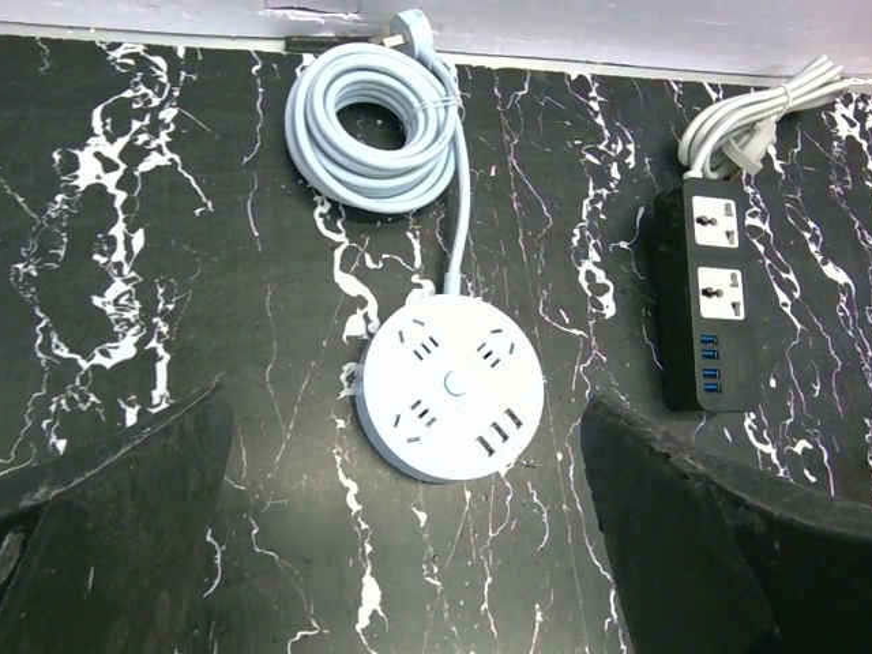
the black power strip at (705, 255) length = 0.156 m.
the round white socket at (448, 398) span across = 0.109 m.
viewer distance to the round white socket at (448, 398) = 0.334 m.
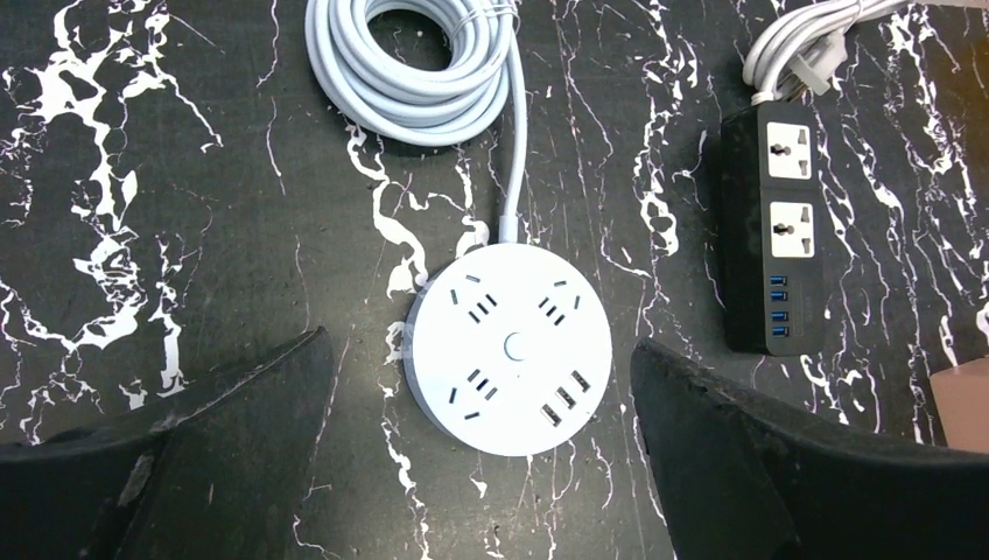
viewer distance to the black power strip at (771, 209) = 0.306 m.
